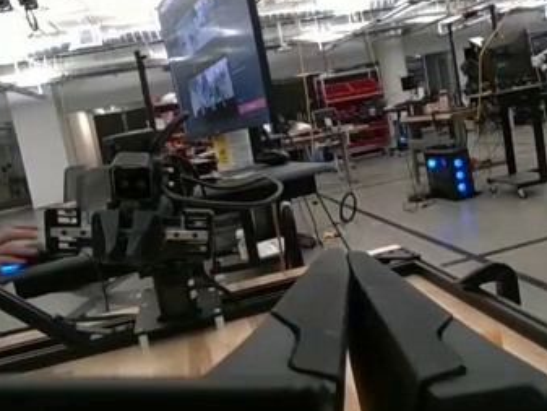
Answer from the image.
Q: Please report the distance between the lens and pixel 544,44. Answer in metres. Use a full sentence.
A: Measured from the camera, pixel 544,44 is 5.644 metres away.
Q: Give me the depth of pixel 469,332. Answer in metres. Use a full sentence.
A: Pixel 469,332 has a depth from the camera of 0.069 metres.
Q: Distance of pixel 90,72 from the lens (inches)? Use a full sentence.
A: The distance from the camera to pixel 90,72 is 210.1 inches.
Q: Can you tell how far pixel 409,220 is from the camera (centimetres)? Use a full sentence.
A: The camera sees pixel 409,220 at a depth of 453.5 centimetres.
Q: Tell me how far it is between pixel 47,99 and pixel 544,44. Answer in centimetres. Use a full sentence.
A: Pixel 47,99 and pixel 544,44 sit about 531.7 centimetres from each other.
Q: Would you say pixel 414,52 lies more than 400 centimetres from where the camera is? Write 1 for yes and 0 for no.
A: 1
